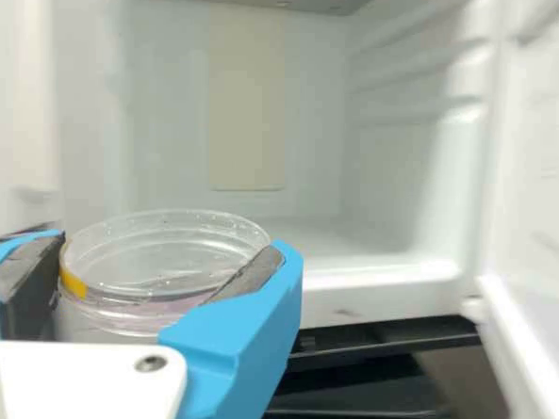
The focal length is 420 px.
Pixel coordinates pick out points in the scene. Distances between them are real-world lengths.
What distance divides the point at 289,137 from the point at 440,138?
0.676 feet

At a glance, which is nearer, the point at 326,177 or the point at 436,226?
the point at 436,226

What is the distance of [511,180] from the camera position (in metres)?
0.310

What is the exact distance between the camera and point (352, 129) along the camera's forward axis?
52.7 cm

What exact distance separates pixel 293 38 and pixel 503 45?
0.261 metres

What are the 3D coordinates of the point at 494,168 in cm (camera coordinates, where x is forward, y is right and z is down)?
(32.7, 16.5, -3.2)

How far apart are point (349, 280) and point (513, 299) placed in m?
0.119

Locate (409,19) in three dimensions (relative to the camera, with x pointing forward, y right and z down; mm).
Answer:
(405, 123, -180)

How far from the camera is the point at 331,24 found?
512 millimetres

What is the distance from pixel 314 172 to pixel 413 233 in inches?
6.81

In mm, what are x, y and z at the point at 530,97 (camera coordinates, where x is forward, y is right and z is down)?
(289, 170, -76)

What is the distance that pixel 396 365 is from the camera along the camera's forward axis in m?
0.337

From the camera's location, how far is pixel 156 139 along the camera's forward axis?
1.664 feet

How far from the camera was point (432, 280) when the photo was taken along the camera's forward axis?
0.341 m

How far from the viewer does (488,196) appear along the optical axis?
1.093 feet

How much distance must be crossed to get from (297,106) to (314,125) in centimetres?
3.2

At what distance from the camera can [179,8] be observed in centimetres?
48.5

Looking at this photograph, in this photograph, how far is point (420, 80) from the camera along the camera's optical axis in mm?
397

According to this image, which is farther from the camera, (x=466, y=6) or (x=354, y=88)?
(x=354, y=88)

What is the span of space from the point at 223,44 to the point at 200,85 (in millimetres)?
54
